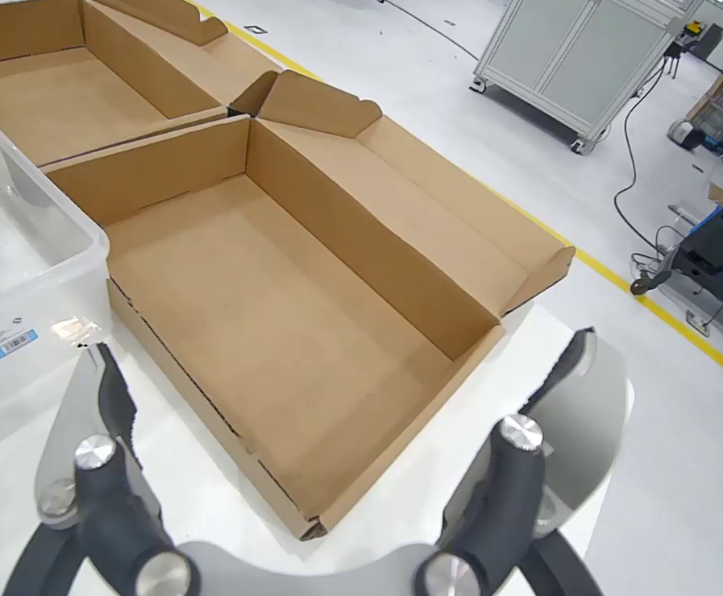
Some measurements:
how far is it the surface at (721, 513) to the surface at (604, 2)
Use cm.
276.6 cm

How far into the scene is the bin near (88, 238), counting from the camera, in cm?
22.2 cm

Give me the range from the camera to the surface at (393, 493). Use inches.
11.2 in

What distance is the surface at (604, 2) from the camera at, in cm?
238.6 cm

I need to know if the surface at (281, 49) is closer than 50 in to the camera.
nope

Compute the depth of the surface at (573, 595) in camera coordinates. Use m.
0.073 m

